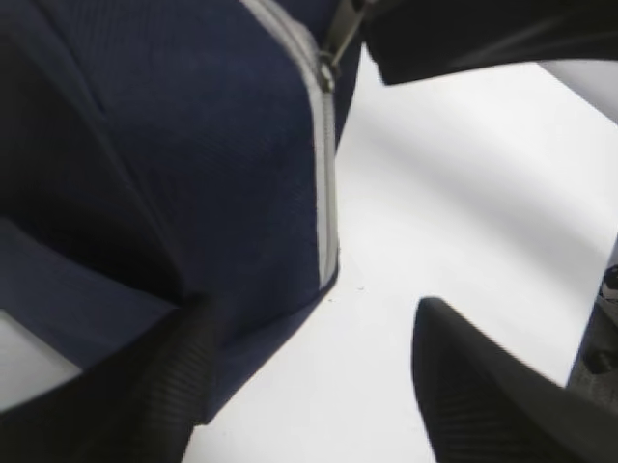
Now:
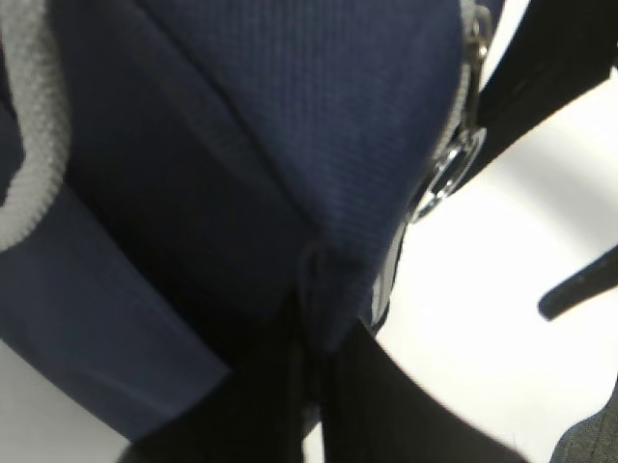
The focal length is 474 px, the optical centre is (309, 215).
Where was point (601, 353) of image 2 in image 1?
[549, 362]
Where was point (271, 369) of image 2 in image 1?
on the gripper
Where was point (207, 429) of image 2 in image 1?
on the gripper
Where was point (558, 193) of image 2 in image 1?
[516, 222]
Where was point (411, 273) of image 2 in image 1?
[380, 287]
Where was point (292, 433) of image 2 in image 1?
on the gripper
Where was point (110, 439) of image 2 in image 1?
hidden
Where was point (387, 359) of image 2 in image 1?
on the gripper
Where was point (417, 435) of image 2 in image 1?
on the gripper
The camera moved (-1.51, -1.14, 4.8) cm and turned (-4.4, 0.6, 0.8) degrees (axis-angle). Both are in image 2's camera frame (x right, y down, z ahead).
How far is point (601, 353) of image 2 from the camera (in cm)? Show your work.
Same point in image 1: (549, 362)
Lens distortion: small
With the camera's turn undone = (549, 362) rotated by (4.4, -0.6, -0.8) degrees = (540, 319)
Disparity in x = 540 - 601 = -61 px
Pixels from centre = 540 - 309 = 231 px
Depth = (focal length * move right - pixels from centre * move ahead) / disparity = (474 * (-1.51) - 231 * 4.8) / (-61) = (-715.74 - 1108.8) / (-61) = -1824.54 / (-61) = 29.9 cm
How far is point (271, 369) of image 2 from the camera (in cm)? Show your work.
Same point in image 1: it moves with the camera, so can't triangulate
Estimated depth ≈ 8.1 cm
